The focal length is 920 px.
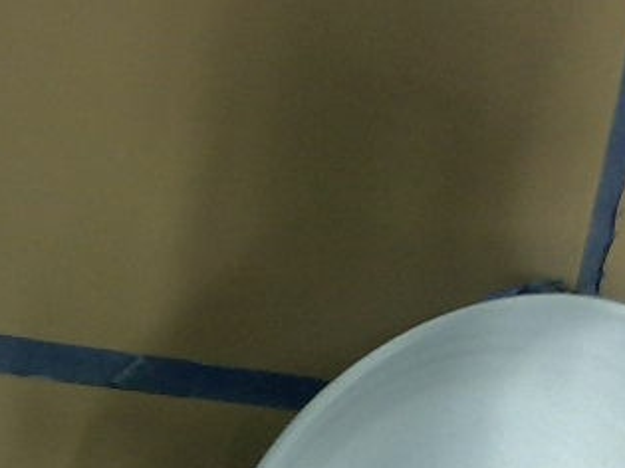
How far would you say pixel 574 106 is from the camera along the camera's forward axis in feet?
0.97

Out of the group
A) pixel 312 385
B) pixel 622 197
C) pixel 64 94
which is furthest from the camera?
pixel 622 197

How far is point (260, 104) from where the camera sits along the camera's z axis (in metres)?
0.26

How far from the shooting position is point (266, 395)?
26.6 cm

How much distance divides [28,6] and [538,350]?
0.18 metres

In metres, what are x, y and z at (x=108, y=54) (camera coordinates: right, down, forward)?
(-0.054, -0.048, 0.242)

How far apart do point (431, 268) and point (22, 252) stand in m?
0.12

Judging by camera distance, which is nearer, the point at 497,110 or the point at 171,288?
the point at 171,288

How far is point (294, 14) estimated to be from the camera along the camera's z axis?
261mm

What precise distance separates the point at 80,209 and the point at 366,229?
84 mm

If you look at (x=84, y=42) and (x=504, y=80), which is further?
(x=504, y=80)

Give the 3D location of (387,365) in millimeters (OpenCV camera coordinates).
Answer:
(21, 38, 263)

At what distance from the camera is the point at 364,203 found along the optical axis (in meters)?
0.27

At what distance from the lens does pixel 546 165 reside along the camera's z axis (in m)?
0.29

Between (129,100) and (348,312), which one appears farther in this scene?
(348,312)

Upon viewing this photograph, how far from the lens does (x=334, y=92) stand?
0.877ft

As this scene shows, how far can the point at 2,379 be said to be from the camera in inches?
9.32

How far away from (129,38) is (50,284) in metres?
0.07

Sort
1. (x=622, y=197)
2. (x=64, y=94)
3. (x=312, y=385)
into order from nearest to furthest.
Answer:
(x=64, y=94)
(x=312, y=385)
(x=622, y=197)

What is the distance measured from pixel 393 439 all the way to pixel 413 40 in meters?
0.12

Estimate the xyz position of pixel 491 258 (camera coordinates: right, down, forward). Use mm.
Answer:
(55, 8, 291)

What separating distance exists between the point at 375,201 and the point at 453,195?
0.084 ft

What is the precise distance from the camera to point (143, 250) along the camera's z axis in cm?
25.0
